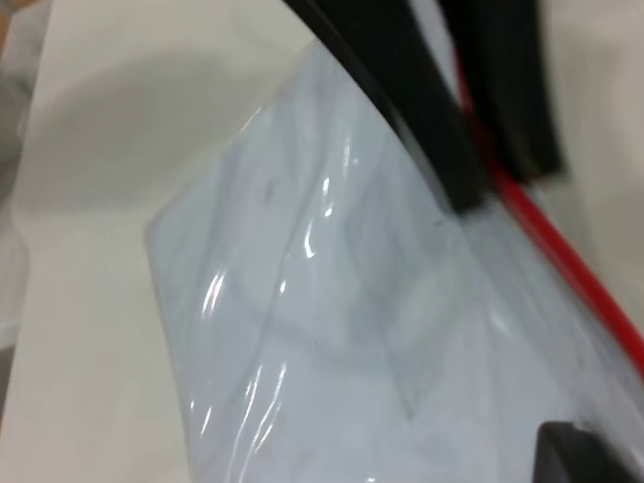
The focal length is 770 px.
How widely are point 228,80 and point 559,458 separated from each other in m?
0.357

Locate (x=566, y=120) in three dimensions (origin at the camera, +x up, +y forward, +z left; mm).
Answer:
(48, 316, -98)

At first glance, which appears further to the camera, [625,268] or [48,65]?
[48,65]

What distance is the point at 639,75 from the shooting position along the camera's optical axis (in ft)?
1.022

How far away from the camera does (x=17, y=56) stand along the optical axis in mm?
1067

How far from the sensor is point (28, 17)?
111.1 cm

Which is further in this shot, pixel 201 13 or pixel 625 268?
pixel 201 13

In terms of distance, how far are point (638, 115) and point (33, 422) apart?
295 mm

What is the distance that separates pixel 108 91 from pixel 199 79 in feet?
0.242

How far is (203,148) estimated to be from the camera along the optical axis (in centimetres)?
41.2

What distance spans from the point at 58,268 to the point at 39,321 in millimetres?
32

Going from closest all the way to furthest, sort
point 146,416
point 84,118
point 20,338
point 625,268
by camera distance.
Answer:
point 625,268 → point 146,416 → point 20,338 → point 84,118

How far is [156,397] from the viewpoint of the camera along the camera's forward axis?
1.094ft

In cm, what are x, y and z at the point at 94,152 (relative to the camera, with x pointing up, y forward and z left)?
(5.3, 45.9, 13.6)

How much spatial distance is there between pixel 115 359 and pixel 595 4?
26.6 cm

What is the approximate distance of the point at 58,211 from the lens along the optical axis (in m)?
0.443

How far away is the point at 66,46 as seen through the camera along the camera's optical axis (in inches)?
21.27

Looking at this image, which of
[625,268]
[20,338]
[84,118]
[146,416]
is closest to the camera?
[625,268]

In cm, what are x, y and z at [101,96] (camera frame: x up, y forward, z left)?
(9.1, 48.7, 13.9)

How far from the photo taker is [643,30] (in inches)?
12.70

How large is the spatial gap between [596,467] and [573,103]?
0.238 meters

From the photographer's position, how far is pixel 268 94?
16.19 inches

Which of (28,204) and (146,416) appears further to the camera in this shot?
(28,204)
